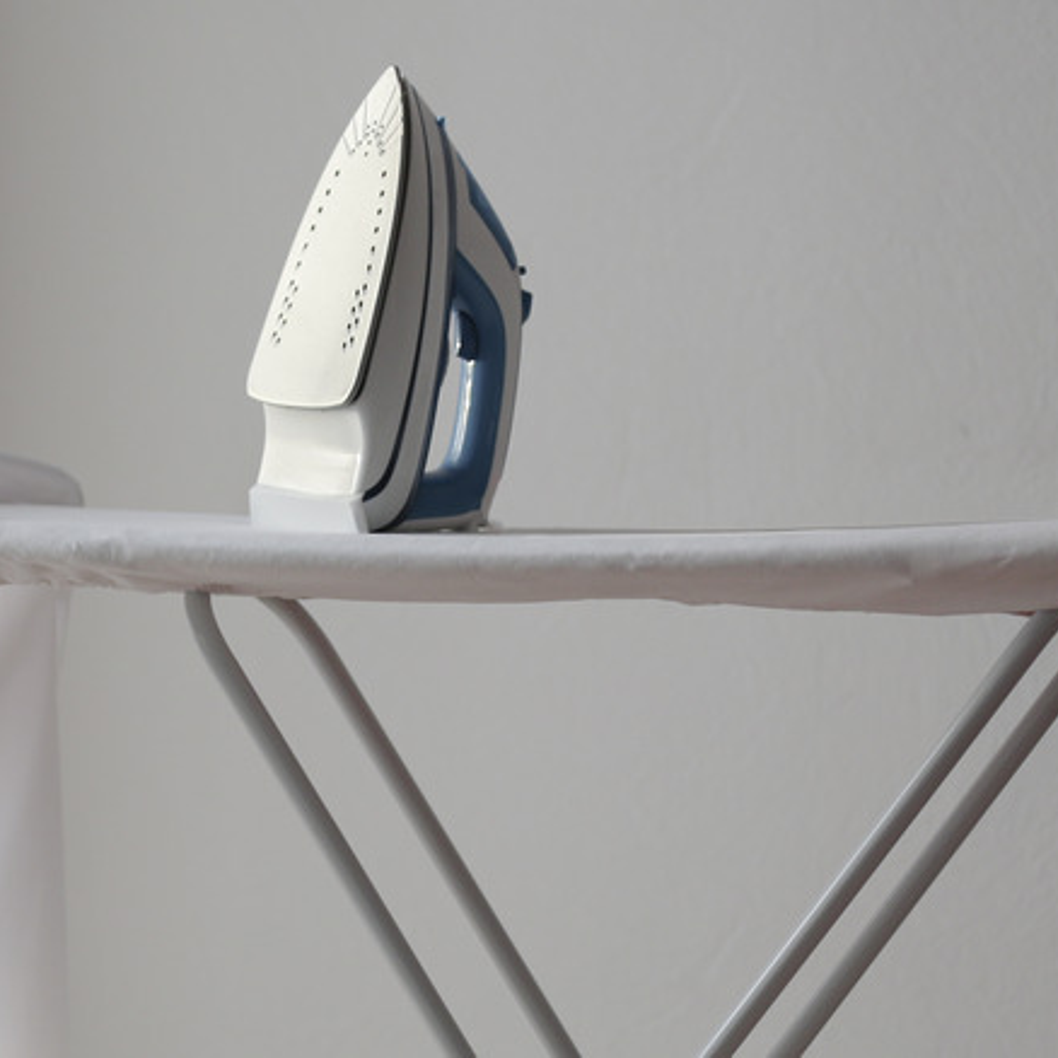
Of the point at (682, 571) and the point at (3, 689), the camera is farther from the point at (3, 689).
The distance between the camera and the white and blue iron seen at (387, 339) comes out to 181 cm.
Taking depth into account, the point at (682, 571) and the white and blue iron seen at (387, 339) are 35 cm apart.
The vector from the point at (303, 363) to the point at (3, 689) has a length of 31 cm.
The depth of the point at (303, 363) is 185 cm.
